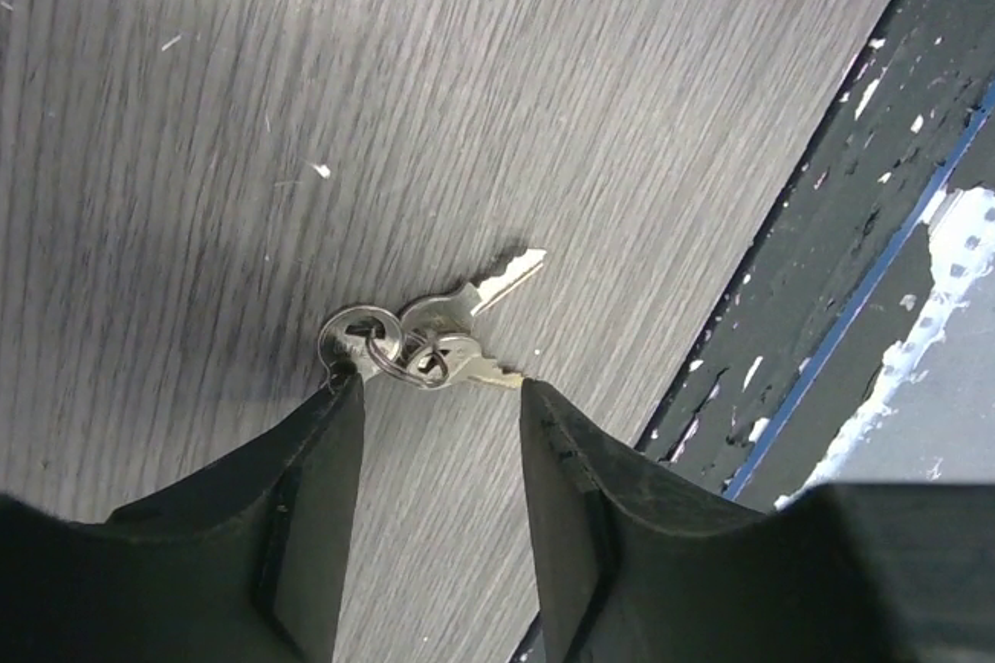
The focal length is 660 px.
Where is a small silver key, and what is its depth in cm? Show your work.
Position in the image: (442, 313)
Opposite edges: (410, 330), (531, 275)
Apparent size = √((531 − 410)² + (330 − 275)²) = 133 px
True size ≈ 3.2 cm
Distance = focal length × true size / apparent size = 660 × 3.2 / 133 = 15.9 cm
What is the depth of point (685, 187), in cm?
16.7
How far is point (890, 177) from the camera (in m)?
0.200
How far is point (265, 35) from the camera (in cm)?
10.9
